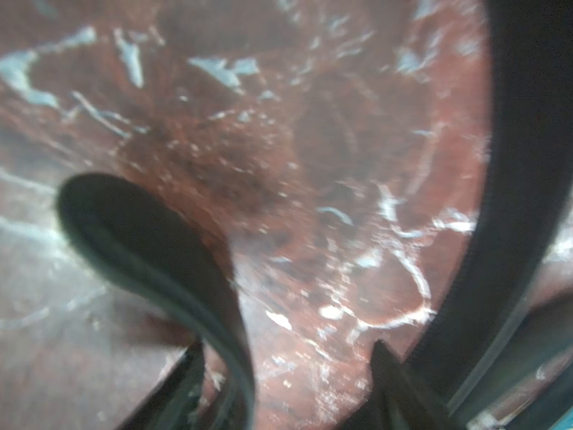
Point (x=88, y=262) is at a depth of 7.0 centimeters.
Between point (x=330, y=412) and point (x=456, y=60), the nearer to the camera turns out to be point (x=456, y=60).
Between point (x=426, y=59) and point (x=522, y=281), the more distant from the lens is point (x=522, y=281).
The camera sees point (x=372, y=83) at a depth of 8.0 centimeters.
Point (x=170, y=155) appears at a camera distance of 6.8 centimeters.
